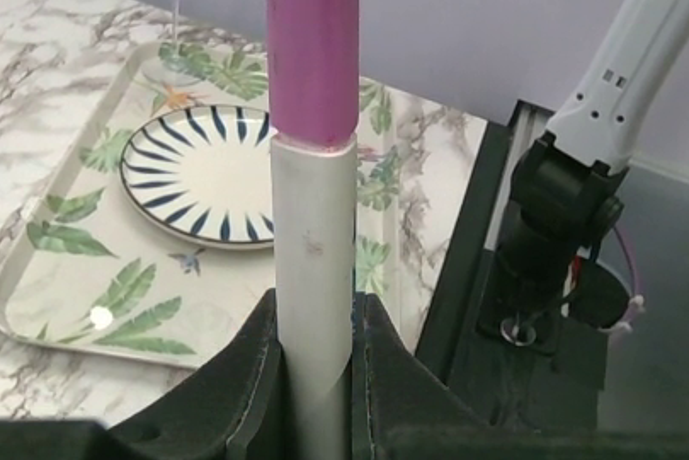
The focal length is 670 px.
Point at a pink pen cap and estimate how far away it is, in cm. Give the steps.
Position in the image: (310, 29)
Opposite edges: (267, 24), (358, 22)
Span in the image = √((358 − 267)² + (24 − 22)²) = 91 px
Real span ≈ 1.2 cm
Distance = focal length × real span / span in the image = 670 × 1.2 / 91 = 8.8 cm
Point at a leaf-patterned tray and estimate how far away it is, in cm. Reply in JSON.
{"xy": [62, 293], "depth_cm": 50.4}
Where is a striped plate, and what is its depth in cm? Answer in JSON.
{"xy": [199, 155], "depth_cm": 63.8}
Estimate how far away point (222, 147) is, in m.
0.656
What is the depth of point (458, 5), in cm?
81.0
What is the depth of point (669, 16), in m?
0.450
